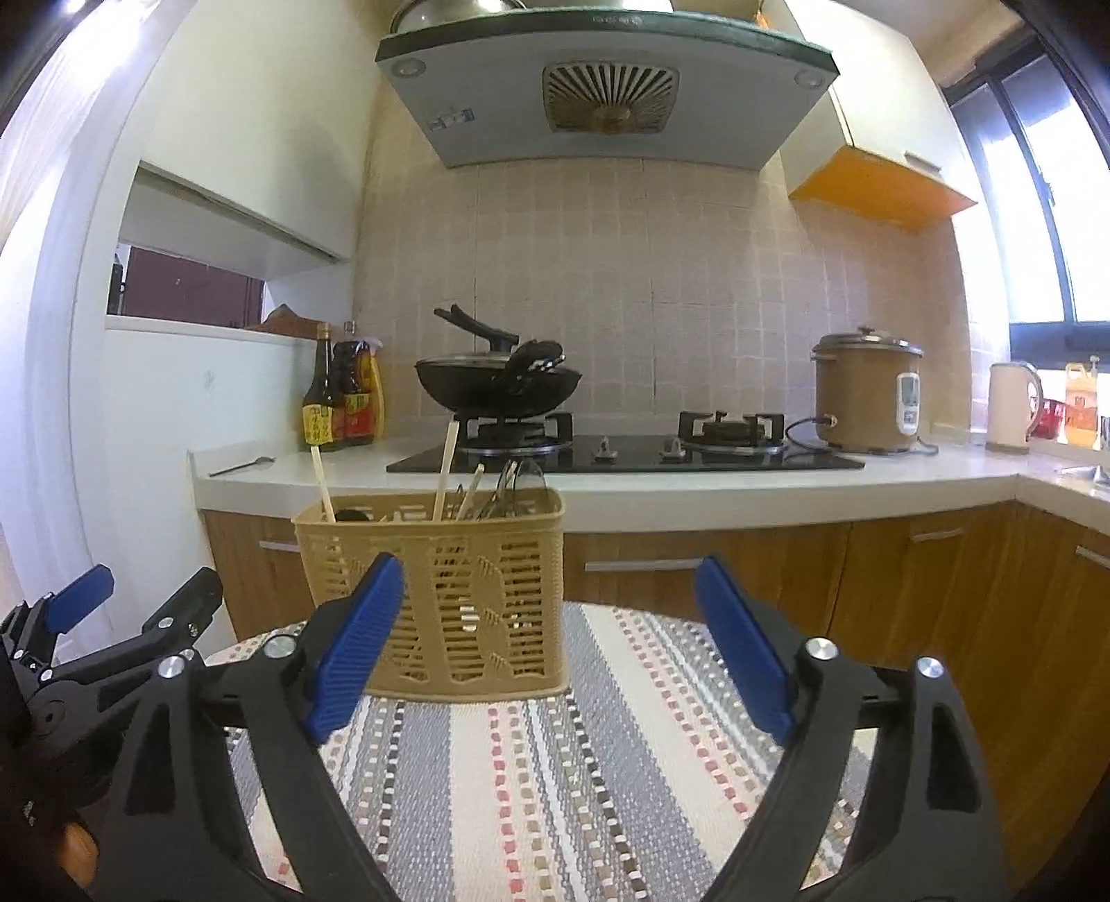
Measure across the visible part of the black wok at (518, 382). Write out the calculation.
Physical size ~ 22.4 cm
Endpoints: (444, 355), (565, 399)
Size in pixels = sqrt((565 - 444)**2 + (399 - 355)**2) = 129 px
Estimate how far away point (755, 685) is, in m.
0.073
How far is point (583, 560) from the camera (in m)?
0.497
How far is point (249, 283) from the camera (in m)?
1.064
